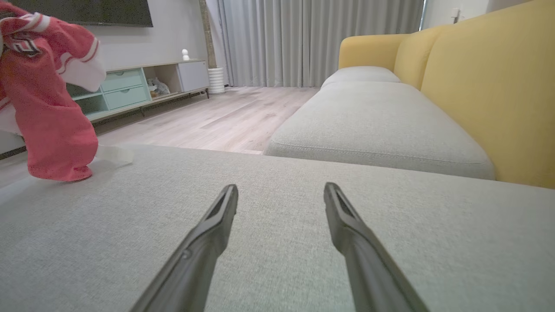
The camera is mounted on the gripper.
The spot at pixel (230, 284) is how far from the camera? ~17.9 cm
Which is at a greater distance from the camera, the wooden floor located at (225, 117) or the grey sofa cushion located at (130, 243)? the wooden floor
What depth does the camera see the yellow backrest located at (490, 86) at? ~56.0 cm
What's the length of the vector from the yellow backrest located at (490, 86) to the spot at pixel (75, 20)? ~268.6 cm
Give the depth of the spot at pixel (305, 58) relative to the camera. ~329.8 cm
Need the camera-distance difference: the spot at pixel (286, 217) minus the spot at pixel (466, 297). ~8.4 cm
